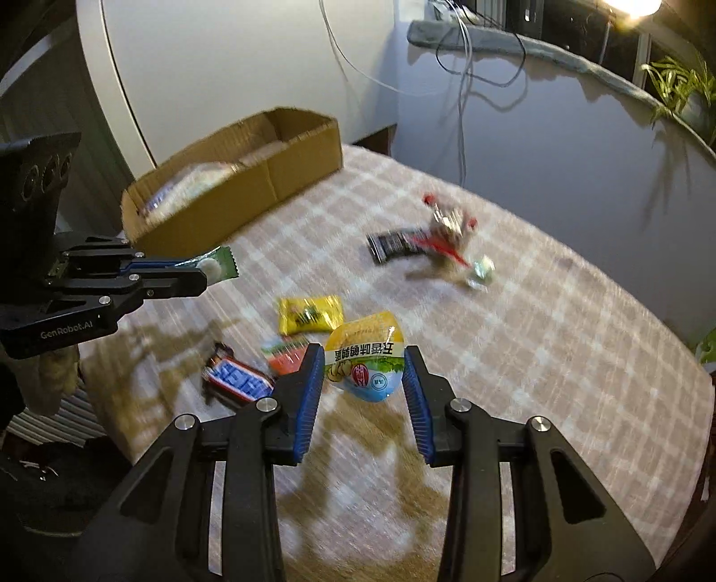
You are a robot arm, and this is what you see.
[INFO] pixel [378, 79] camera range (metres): 0.559
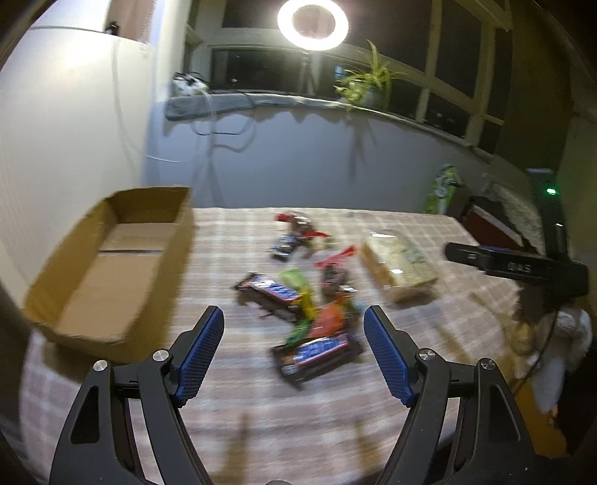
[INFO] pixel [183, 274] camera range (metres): 0.258
